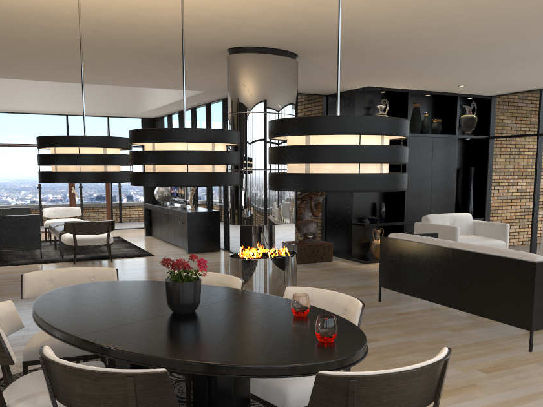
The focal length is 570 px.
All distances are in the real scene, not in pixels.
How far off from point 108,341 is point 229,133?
1.08 meters

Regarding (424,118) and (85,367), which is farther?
(424,118)

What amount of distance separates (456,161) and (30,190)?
421 inches

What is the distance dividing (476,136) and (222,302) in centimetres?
794

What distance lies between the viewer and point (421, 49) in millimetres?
6130

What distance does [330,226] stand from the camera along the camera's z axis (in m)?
9.85

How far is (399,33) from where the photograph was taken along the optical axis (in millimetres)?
5437

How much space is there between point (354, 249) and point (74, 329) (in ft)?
23.3

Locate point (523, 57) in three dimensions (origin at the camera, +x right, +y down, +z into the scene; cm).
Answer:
(284, -164, 658)

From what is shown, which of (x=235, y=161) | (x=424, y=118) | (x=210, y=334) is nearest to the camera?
(x=210, y=334)

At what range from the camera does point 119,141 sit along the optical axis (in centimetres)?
328

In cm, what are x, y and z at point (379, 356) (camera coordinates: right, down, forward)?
(87, 123, 451)

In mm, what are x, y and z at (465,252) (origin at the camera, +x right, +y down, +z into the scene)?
(1786, 451, 5245)

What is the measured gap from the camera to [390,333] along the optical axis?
5.14m

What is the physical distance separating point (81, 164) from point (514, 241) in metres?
8.29

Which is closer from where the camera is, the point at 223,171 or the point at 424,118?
the point at 223,171

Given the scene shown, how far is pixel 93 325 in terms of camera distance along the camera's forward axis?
104 inches

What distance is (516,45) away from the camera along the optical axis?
5.94 m

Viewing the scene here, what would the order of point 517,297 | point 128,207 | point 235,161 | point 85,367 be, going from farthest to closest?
point 128,207, point 517,297, point 235,161, point 85,367

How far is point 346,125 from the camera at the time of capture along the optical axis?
6.45 feet

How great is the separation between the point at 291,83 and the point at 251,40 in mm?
757

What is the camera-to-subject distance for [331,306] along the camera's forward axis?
317 centimetres

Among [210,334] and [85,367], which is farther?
[210,334]
